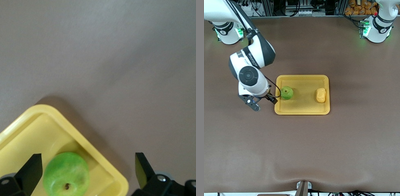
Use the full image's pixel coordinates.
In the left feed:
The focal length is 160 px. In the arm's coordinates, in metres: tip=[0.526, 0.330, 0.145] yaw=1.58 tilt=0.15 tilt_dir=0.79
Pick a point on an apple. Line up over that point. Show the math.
Apple: at (66, 174)
Spot straight below the gripper: (84, 113)
Gap right in the image ≈ -0.034 m
Gap up in the image ≈ -0.081 m
Image right, in the arm's axes = (cos(yaw), sin(yaw)) = (cos(1.58), sin(1.58)) = (-0.009, 1.000)
Image up, in the arm's axes = (-sin(yaw), cos(yaw)) = (-1.000, -0.009)
Move = gap right × image right + gap up × image up = -0.034 × (-0.009, 1.000) + (-0.081) × (-1.000, -0.009) = (0.081, -0.033) m
Goal = tip + move = (0.526, 0.330) + (0.081, -0.033) = (0.607, 0.297) m
Distance to move = √(0.081² + (-0.033)²) = 0.087 m
Already lined up (within 0.02 m)? 0.087 ≥ 0.02, so no
